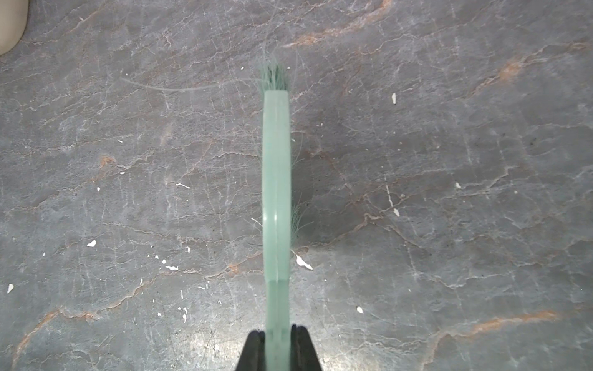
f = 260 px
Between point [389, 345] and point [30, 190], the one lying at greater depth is point [30, 190].
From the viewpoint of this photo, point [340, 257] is 8.4 inches away.
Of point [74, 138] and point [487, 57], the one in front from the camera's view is point [487, 57].
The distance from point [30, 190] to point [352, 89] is 14.5 inches.
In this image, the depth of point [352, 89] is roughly 9.2 inches.
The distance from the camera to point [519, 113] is 8.3 inches.
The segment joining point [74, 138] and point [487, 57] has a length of 16.1 inches.
